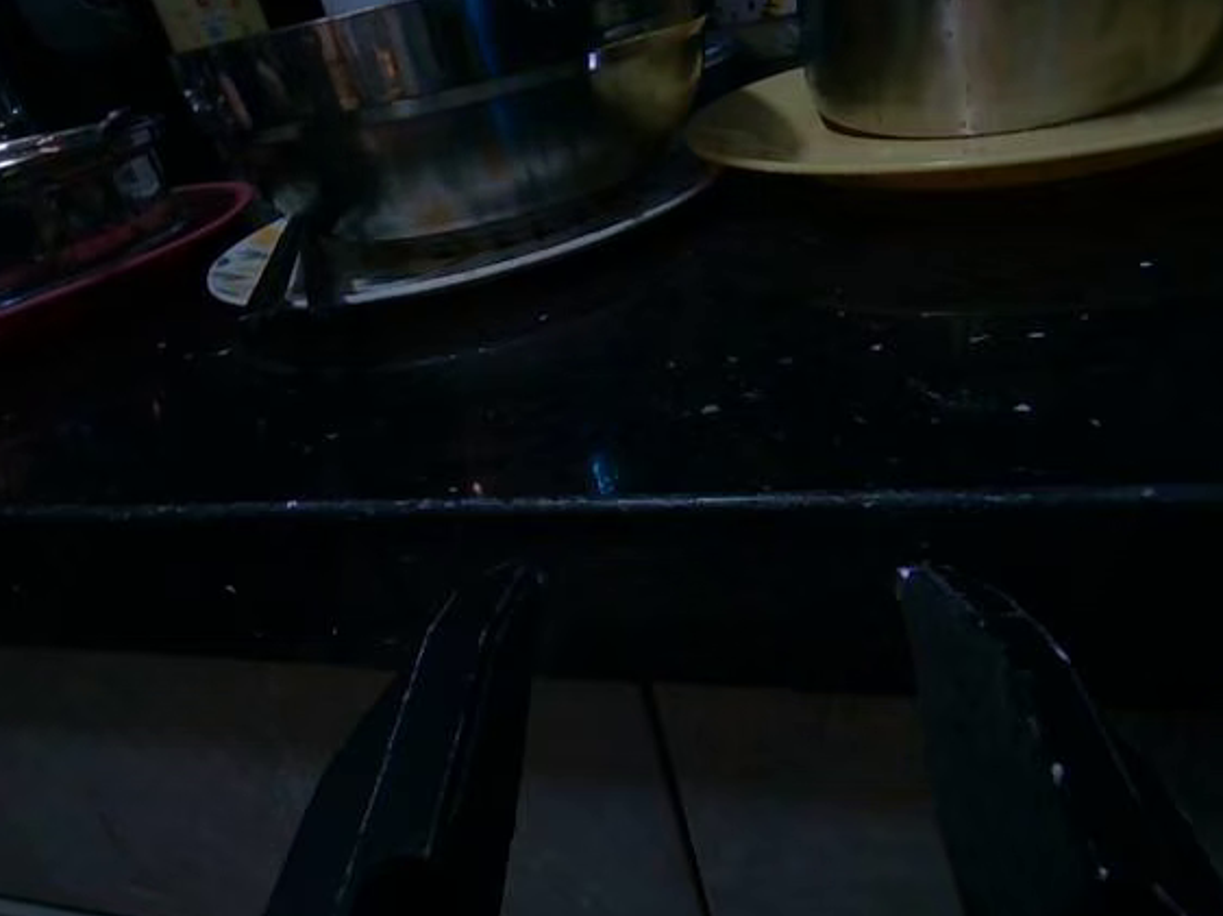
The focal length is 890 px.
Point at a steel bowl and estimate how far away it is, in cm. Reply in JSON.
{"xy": [501, 98], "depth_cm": 25.0}
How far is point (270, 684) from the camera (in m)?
0.25
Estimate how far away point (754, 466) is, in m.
0.17
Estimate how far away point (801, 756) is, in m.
0.21
